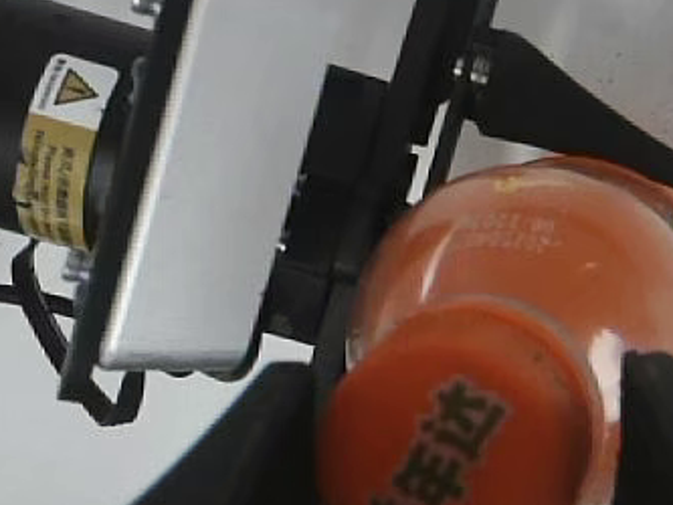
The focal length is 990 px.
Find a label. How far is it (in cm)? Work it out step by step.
Pixel: (75, 87)
Edges: (47, 241), (78, 59)
Apparent span = √((78 - 47)² + (241 - 59)²) = 185 px
Actual span ≈ 4.3 cm
Depth = focal length · actual span / apparent span = 990 · 4.3 / 185 = 23.0 cm
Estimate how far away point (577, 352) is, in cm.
11.4
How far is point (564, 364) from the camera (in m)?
0.109
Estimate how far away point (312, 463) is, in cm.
11.2
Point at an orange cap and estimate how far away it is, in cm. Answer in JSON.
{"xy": [457, 433], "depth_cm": 10.2}
